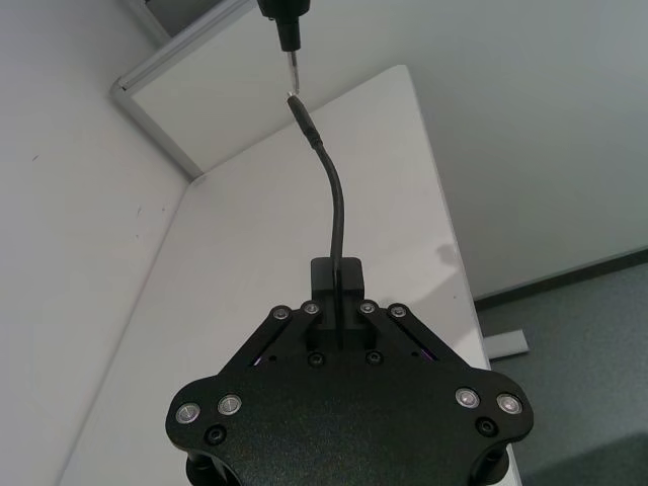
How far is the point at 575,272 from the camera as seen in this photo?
1.268 m

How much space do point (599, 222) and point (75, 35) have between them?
4.247ft

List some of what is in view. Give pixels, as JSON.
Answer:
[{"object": "data cable", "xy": [336, 203]}]

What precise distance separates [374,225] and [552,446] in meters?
0.890

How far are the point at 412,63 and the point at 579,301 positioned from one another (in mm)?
924

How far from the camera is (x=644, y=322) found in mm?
1077

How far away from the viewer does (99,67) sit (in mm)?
847

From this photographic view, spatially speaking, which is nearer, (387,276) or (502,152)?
(387,276)

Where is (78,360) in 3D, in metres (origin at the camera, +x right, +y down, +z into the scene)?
(-0.371, 0.176, 0.598)

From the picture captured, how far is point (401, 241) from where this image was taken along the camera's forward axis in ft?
1.446

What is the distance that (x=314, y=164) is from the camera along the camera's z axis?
68.6cm

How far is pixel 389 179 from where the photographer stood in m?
0.532

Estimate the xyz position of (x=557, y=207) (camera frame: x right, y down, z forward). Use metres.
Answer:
(0.585, -0.094, 0.987)

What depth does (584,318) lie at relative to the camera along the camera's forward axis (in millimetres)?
1167

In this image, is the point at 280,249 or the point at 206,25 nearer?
the point at 280,249

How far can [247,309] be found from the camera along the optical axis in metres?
0.528

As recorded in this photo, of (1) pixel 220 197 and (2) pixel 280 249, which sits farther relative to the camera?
(1) pixel 220 197

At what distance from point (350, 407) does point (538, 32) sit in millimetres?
838
